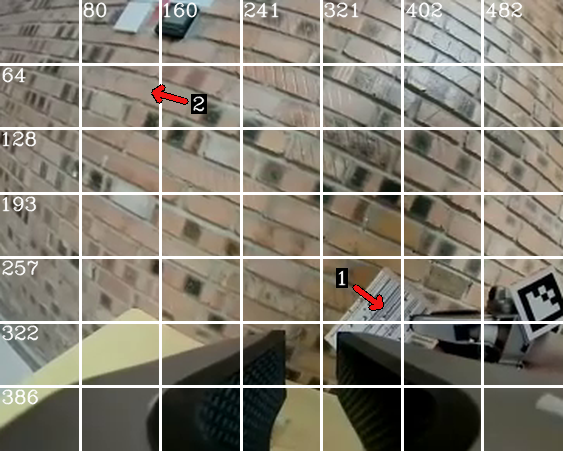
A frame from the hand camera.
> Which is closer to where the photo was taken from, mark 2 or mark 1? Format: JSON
{"result": "mark 1"}
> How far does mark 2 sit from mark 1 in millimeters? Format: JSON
{"result_mm": 620}
